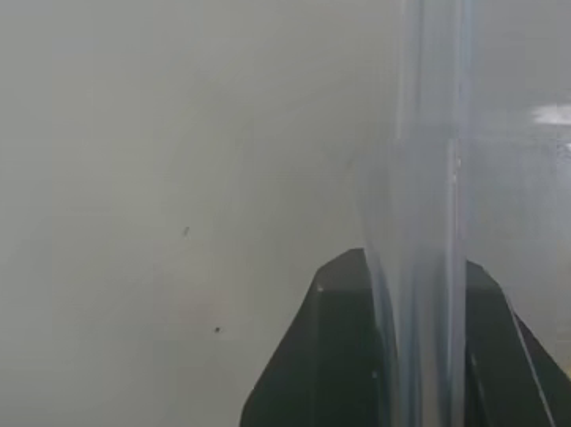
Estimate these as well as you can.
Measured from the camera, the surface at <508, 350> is 7.0 cm away.
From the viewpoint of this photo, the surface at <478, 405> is 6.5 cm away.
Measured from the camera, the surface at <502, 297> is 7.7 cm away.
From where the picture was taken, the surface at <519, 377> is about 6.6 cm away.
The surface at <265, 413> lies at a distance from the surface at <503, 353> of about 2.8 cm.
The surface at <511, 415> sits 6.2 cm from the camera.
